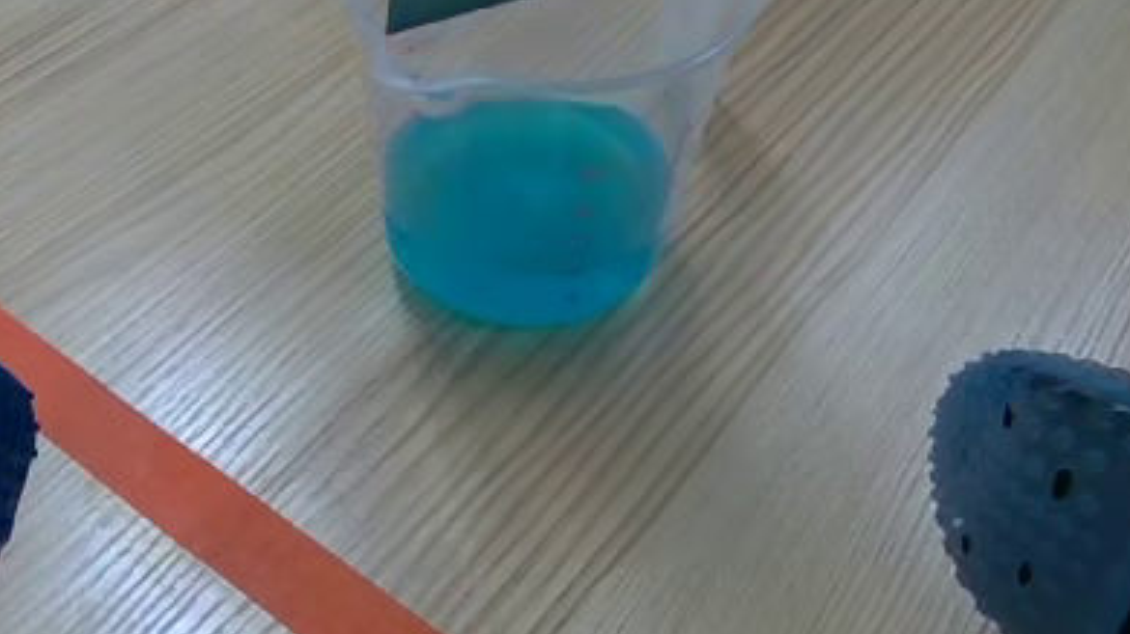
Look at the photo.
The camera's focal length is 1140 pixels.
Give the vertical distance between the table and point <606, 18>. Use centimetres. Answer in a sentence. Its height is 4.8cm.
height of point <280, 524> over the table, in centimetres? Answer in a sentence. It's 0.0cm up.
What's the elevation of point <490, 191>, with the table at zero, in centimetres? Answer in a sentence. It's 4.8cm up.
